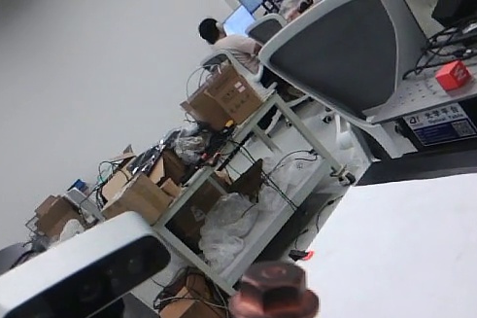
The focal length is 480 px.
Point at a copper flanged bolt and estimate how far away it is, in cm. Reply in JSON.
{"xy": [273, 297], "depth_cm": 9.6}
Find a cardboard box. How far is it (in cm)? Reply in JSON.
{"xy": [140, 196], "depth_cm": 202.2}
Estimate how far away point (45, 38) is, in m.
3.168
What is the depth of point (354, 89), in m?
1.237
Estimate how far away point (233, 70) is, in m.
2.137
